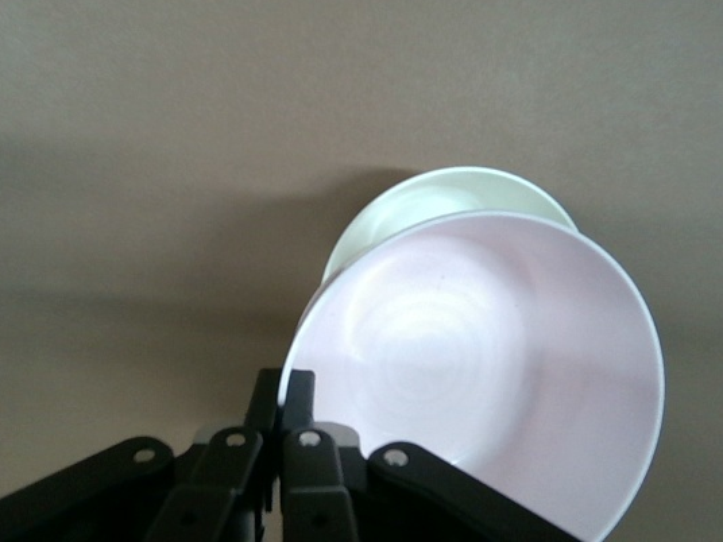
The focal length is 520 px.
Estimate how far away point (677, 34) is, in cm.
24.6
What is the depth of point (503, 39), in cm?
24.0
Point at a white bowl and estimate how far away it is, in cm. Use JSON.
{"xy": [486, 339], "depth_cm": 20.0}
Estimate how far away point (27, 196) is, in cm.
23.4
